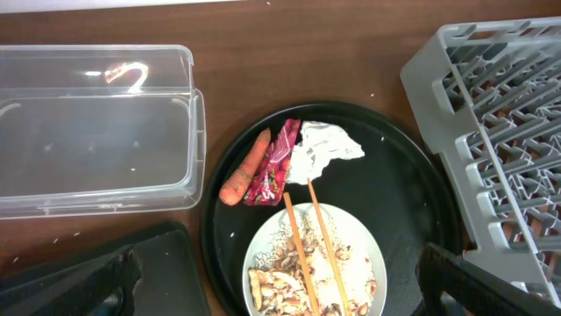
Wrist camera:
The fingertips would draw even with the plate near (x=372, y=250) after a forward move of 9 inches.
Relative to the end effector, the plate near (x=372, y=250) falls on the right.
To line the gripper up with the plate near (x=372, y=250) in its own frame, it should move 5 inches to the right and 8 inches down.
